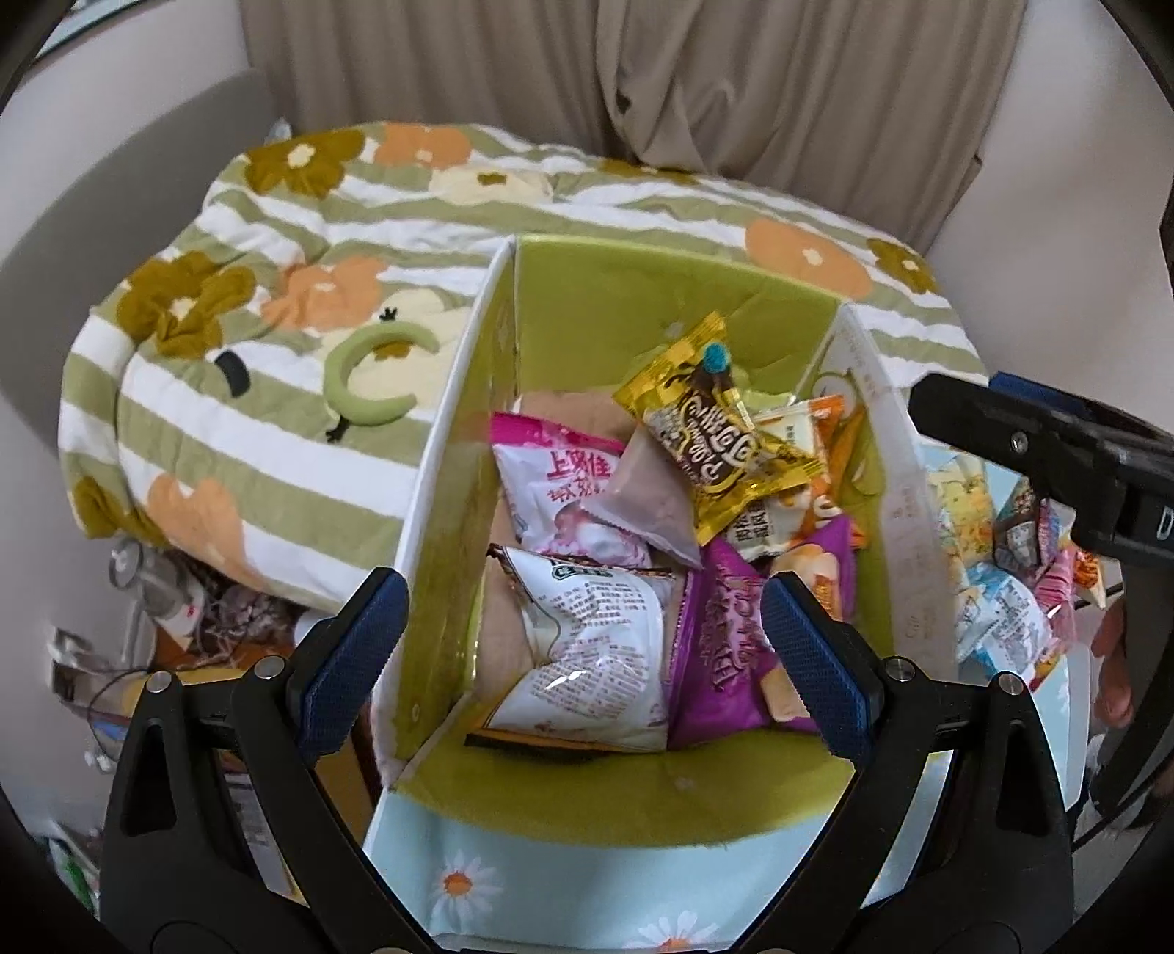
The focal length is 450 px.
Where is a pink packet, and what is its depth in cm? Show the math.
Position in the image: (552, 465)
Opposite edges: (509, 505), (609, 481)
Span in the image = √((609 − 509)² + (505 − 481)²) = 103 px
Physical span ≈ 6.1 cm
Depth = focal length × physical span ÷ span in the image = 450 × 6.1 ÷ 103 = 26.7 cm
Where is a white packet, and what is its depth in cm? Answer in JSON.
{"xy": [593, 690], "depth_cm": 16.9}
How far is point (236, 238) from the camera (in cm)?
58.4
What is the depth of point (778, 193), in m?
1.01
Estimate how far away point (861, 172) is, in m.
0.97
